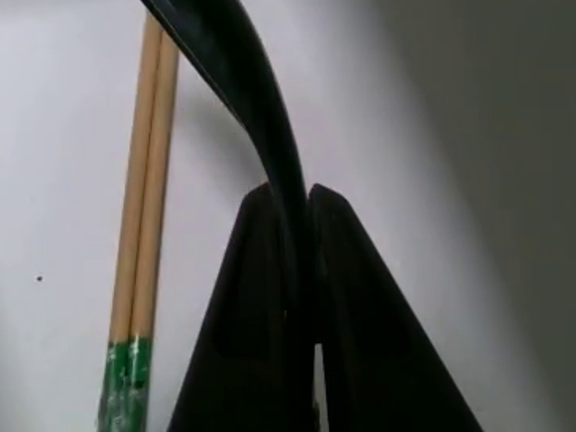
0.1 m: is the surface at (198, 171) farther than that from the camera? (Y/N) Y.
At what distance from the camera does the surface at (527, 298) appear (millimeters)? About 181 mm.
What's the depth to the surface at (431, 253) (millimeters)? About 179 mm.
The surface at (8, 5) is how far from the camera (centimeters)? About 16.9 cm.
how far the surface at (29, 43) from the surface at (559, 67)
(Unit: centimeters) About 19.1 cm.
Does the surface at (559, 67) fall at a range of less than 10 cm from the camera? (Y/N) N.
